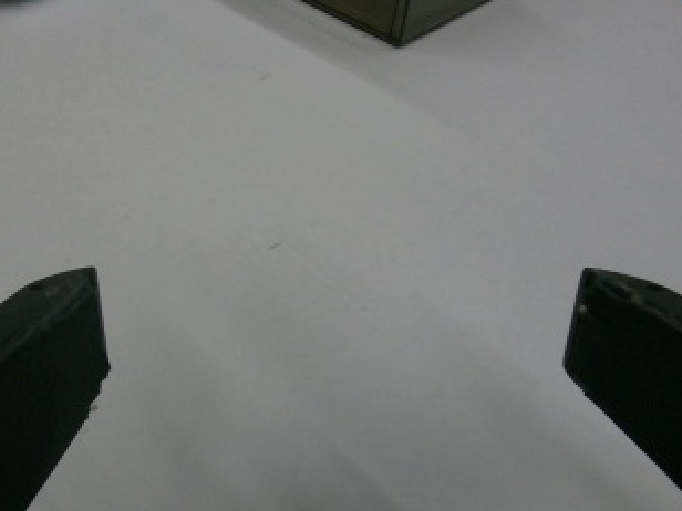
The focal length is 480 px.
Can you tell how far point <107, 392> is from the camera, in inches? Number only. 5.8
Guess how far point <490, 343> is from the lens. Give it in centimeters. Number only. 17.4
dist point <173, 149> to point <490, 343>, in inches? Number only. 6.3
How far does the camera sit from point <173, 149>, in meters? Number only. 0.220
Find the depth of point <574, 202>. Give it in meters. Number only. 0.226
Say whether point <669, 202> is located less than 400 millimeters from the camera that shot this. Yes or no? yes
